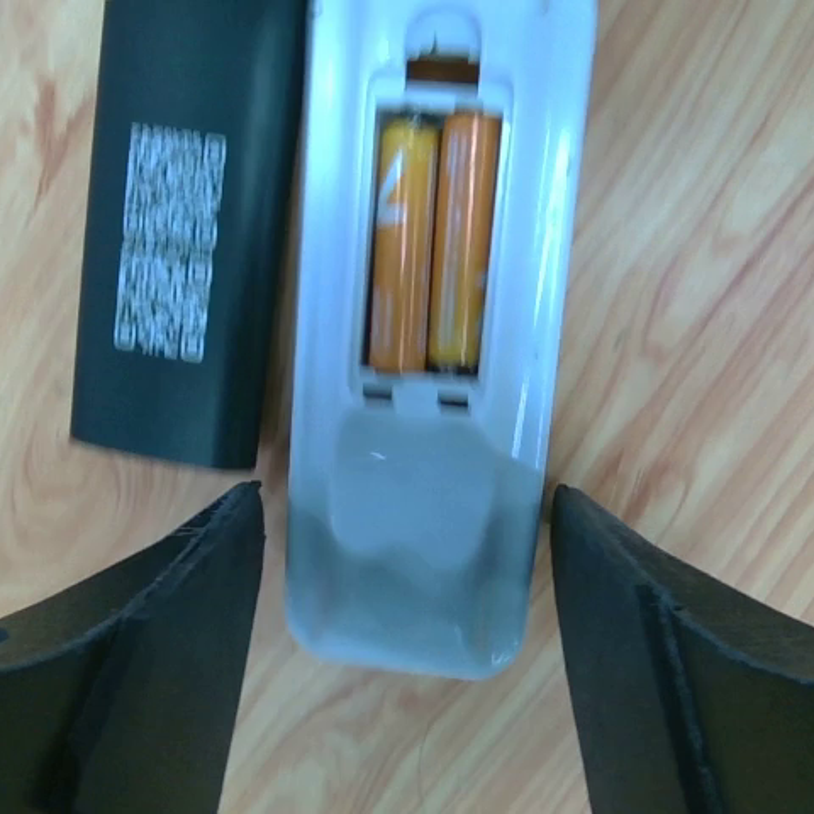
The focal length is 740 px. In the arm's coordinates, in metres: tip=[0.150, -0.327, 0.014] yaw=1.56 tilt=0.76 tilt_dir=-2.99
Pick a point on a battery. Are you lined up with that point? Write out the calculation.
Battery: at (407, 136)
Spot straight below the gripper: (406, 499)
Gap right in the image ≈ 0.002 m
Gap up in the image ≈ 0.067 m
Image right, in the arm's axes = (cos(yaw), sin(yaw)) = (cos(1.56), sin(1.56)) = (0.011, 1.000)
Image up, in the arm's axes = (-sin(yaw), cos(yaw)) = (-1.000, 0.011)
Move = gap right × image right + gap up × image up = 0.002 × (0.011, 1.000) + 0.067 × (-1.000, 0.011) = (-0.067, 0.003) m
Goal = tip + move = (0.150, -0.327) + (-0.067, 0.003) = (0.083, -0.324) m
Length of the move = √((-0.067)² + 0.003²) = 0.067 m
Lined up (within 0.02 m)? 0.067 ≥ 0.02, so no
